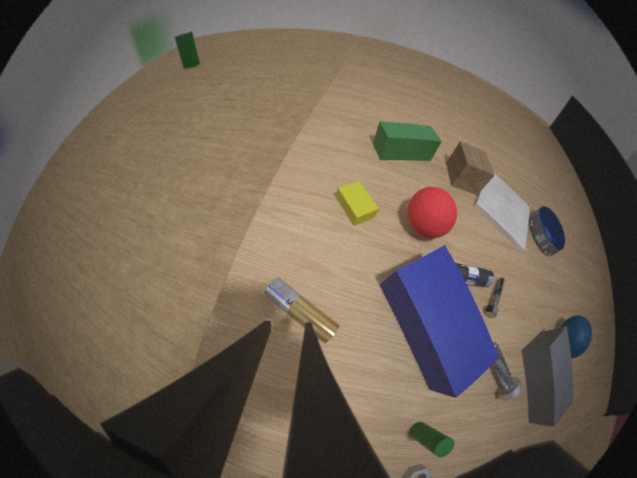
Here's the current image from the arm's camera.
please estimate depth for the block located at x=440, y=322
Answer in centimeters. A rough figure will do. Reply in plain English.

Estimated at 15 cm.

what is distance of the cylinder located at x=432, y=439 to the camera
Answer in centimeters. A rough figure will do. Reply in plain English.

Its depth is about 11 cm.

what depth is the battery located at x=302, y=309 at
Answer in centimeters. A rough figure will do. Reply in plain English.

Its depth is about 18 cm.

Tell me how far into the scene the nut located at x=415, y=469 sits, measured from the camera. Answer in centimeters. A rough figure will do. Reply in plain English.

Its depth is about 12 cm.

